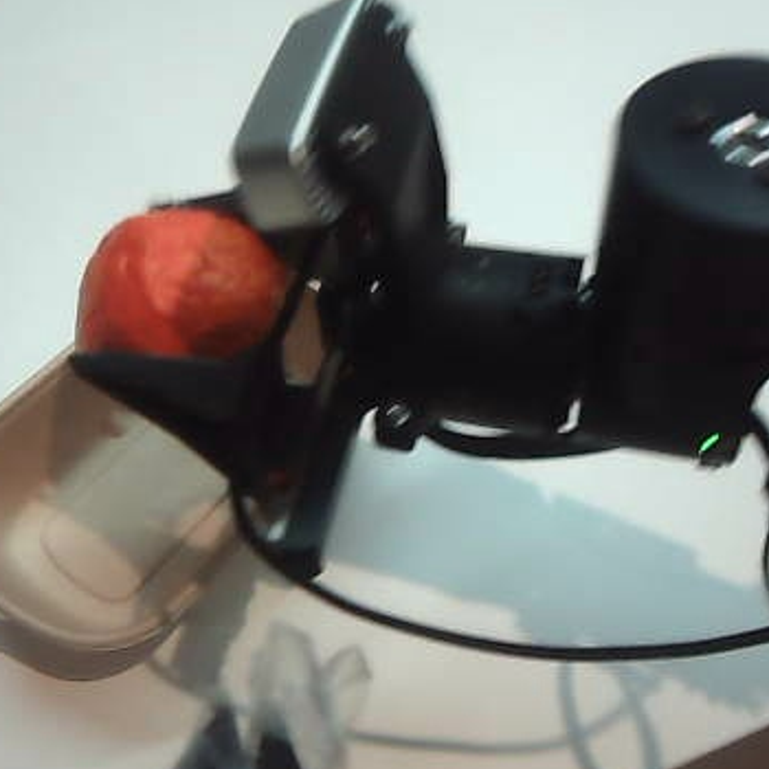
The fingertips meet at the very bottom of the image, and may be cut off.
Is the gap between the fingertips and the lunchbox seen at [47, 554] smaller than 0.8m?
Answer:
yep
Tell me the sideways offset of the orange seen at [179, 284] relative to the end effector.
Answer:
left by 0.04m
Would the gripper still be short of the orange seen at [179, 284] after advancing 0.5m in the direction it points?
Answer:
nope
